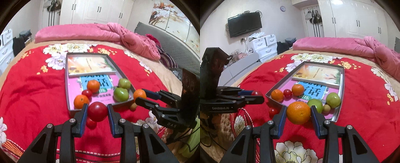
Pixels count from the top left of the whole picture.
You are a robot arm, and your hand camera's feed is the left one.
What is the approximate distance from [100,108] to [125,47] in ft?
2.73

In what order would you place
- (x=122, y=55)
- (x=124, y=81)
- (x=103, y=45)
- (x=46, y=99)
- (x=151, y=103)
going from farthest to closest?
(x=103, y=45), (x=122, y=55), (x=124, y=81), (x=46, y=99), (x=151, y=103)

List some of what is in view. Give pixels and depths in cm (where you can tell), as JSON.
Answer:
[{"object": "red flowered bedspread", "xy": [31, 95]}, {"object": "small tan fruit", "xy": [133, 106], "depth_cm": 22.6}]

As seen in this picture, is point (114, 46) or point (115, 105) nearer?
point (115, 105)

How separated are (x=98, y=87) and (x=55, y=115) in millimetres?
149

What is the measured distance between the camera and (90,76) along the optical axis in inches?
11.48

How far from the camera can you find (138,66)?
1.438 ft

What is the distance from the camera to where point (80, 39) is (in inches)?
24.02

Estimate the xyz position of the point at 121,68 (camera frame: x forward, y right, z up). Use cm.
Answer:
(37.9, 12.2, 8.7)

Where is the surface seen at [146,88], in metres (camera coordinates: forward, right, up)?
(0.329, 0.236, -0.011)

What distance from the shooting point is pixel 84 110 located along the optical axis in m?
0.10

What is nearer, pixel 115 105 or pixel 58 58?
pixel 115 105

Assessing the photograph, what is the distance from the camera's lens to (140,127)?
0.07 metres

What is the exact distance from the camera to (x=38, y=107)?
16.2 centimetres

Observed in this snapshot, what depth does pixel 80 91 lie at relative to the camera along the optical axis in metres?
0.24

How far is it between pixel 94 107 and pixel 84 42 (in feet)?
2.09

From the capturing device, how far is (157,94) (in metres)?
0.15

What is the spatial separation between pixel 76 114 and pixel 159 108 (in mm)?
142
